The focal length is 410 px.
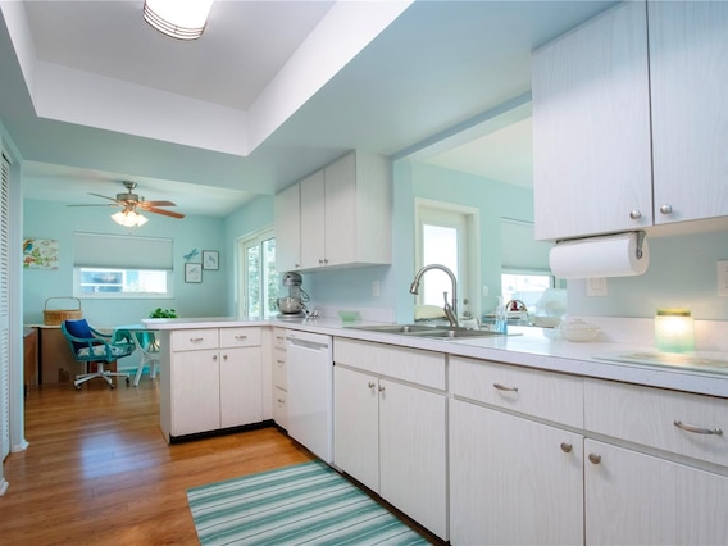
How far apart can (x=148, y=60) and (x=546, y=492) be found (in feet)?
9.40

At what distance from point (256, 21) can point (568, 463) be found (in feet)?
7.56

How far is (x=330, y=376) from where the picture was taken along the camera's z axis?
2.44 m

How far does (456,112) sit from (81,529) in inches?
109

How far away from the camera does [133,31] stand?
7.11 feet

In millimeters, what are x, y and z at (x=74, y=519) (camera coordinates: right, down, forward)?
(-1378, 1179, 2024)

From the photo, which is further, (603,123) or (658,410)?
(603,123)

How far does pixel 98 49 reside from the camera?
231 cm

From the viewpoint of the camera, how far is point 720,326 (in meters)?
1.33

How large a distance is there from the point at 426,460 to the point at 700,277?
1231 mm

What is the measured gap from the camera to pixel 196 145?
9.44 feet

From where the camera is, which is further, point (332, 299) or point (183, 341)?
point (332, 299)

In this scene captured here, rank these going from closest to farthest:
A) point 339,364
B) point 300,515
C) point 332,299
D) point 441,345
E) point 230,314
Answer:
point 441,345, point 300,515, point 339,364, point 332,299, point 230,314

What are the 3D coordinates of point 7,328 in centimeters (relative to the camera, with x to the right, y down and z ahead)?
(-233, 37, 279)

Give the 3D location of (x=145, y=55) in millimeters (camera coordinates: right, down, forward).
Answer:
(-1228, -1223, 2374)

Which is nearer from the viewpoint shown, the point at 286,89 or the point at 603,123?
the point at 603,123

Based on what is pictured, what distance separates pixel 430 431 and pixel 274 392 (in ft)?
6.32

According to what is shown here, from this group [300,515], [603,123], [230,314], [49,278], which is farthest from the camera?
[230,314]

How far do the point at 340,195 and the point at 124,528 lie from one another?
7.43 feet

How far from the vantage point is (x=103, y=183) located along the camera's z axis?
16.3 ft

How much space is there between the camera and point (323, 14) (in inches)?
79.6

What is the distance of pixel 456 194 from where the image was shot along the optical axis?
4280mm

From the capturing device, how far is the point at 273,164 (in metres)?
3.25
